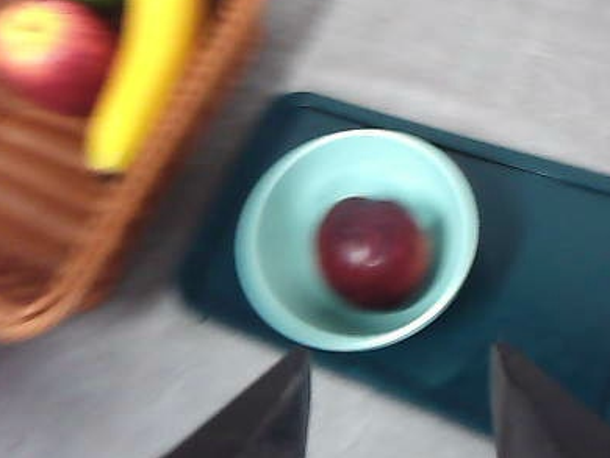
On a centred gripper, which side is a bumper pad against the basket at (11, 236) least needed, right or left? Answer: right
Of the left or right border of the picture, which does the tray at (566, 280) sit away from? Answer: left
